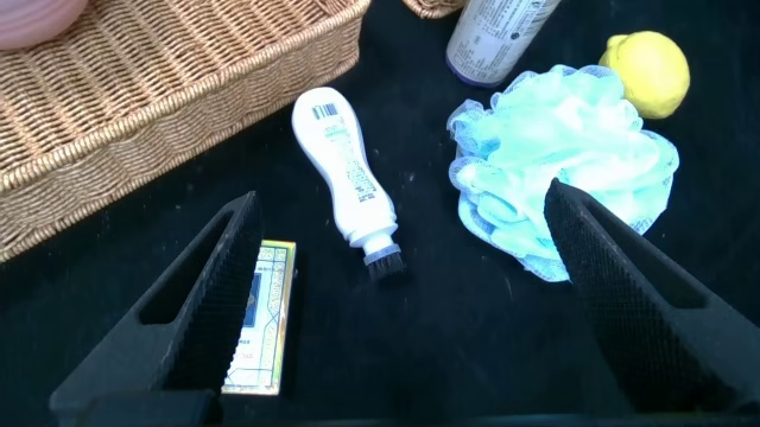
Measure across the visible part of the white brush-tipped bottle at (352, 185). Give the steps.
Real size ~ 14.8 cm
Edge pixels: (309, 90), (392, 273)
Apparent size = sqrt((392 - 309)**2 + (273 - 90)**2) = 201 px
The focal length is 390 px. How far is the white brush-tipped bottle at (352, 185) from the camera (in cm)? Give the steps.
Depth = focal length * real size / apparent size = 390 * 14.8 / 201 = 28.7 cm
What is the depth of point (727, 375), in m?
0.062
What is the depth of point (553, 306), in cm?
29.3
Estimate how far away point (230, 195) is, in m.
0.287
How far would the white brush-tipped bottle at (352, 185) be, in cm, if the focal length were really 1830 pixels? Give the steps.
Depth = focal length * real size / apparent size = 1830 * 14.8 / 201 = 134.7 cm
